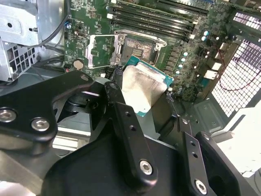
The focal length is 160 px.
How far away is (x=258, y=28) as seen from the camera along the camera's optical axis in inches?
8.40

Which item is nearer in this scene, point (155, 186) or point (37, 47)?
point (155, 186)

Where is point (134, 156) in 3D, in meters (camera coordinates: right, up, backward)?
(0.002, -0.023, -0.063)

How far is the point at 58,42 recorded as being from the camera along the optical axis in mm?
327

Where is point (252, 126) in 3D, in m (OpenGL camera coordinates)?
(0.188, -0.045, -0.245)

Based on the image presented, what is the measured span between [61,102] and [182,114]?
29.9 centimetres

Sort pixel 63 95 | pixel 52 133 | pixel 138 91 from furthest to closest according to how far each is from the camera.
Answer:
pixel 138 91 > pixel 63 95 > pixel 52 133

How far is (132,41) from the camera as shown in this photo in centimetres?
30.5

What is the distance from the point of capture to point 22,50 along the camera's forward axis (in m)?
0.290

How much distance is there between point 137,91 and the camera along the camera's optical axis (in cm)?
14.8

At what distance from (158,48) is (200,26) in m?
0.083

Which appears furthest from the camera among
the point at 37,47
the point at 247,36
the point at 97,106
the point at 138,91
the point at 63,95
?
the point at 37,47

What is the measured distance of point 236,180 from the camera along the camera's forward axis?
0.082 m

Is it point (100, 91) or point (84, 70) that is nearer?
point (100, 91)

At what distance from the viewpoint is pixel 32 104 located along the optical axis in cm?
6.7

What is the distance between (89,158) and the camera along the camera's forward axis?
62 millimetres

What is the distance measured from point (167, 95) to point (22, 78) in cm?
31.2

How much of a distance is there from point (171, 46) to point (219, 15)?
0.093 meters

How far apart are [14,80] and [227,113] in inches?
15.39

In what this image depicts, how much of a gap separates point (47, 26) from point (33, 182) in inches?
12.91

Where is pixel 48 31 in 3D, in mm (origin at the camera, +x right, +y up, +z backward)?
(-160, 129, -315)

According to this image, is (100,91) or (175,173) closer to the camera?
(175,173)

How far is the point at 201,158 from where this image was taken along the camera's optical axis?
84mm
